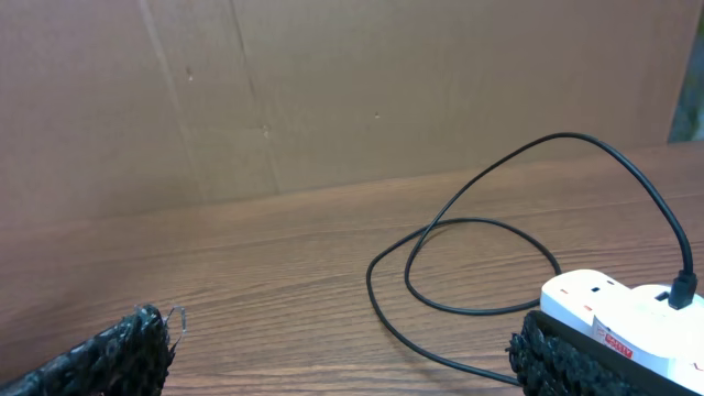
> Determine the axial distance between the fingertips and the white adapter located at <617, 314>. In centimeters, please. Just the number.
11.9
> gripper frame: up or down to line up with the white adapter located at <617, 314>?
down
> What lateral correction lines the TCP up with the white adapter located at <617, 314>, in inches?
right: 7.3
